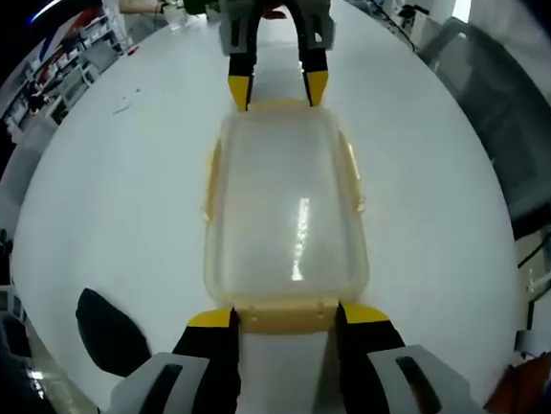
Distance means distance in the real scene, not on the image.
**Please determine how far apart the point at (x=339, y=295) and the point at (x=425, y=254) are.**
I get 8.0 cm.

**Which has more distance from the camera: the point at (x=267, y=48) or the point at (x=336, y=256)?**
Farther: the point at (x=267, y=48)

**From this vantage point, how far off is the point at (x=425, y=254)?**
That's 12.7 cm.

**depth of the point at (x=339, y=295)**
About 12.3 cm.

**Estimate depth: the point at (x=290, y=141).**
18.0 cm.

**Assess if the point at (x=411, y=131) is at a larger distance from the camera than the point at (x=127, y=265). Yes or no?**
yes

